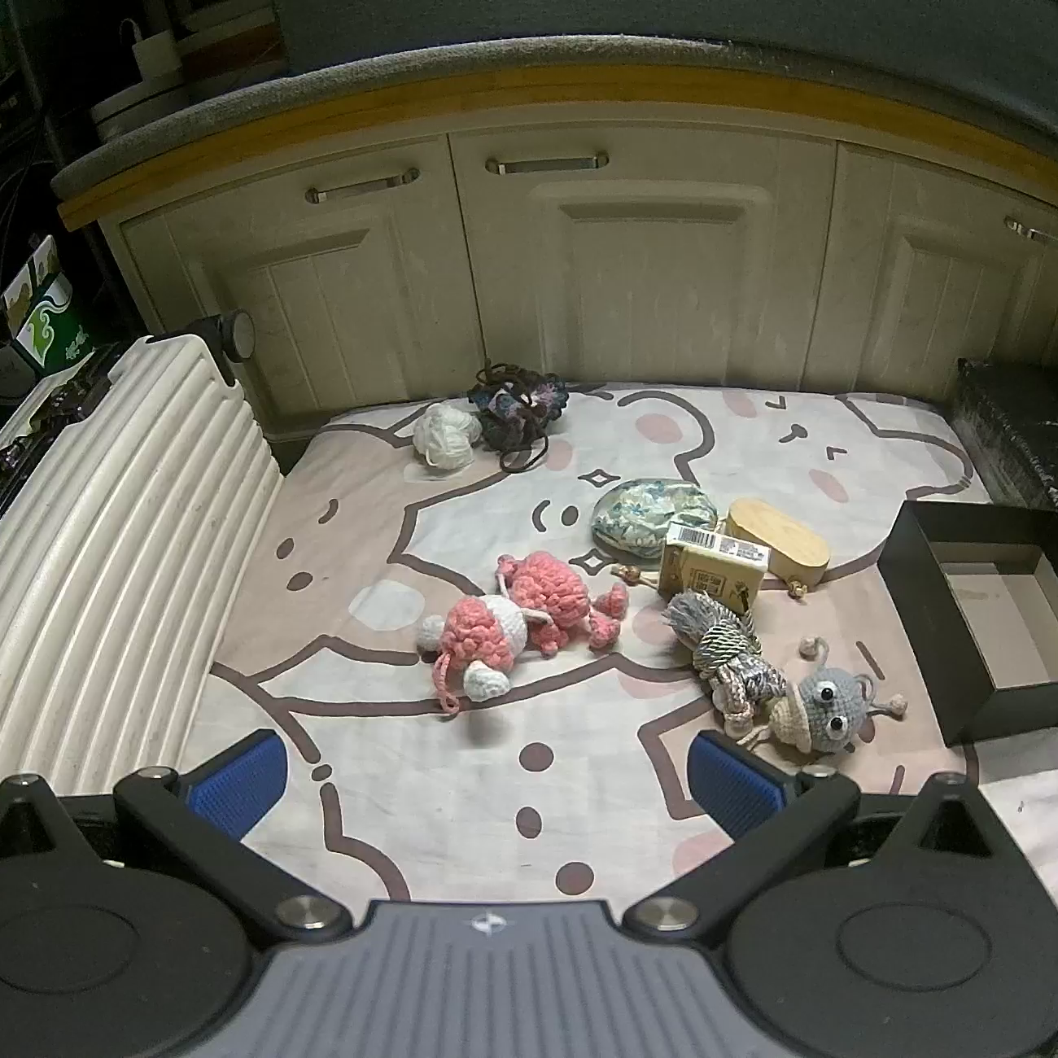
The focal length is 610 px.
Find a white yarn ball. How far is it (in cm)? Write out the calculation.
Position in the image: (445, 435)
Endpoints: (435, 467), (454, 405)
Size in the image = sqrt((454 - 435)^2 + (467 - 405)^2) = 65 px
True size: about 6.2 cm
Depth = focal length * true size / size in the image = 610 * 6.2 / 65 = 58.2 cm
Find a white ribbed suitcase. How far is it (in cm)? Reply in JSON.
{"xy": [111, 570], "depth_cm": 36.0}
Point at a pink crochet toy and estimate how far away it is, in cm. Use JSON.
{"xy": [539, 582], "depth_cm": 41.3}
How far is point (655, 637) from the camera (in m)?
0.419
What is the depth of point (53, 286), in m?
0.476
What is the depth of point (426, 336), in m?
0.587
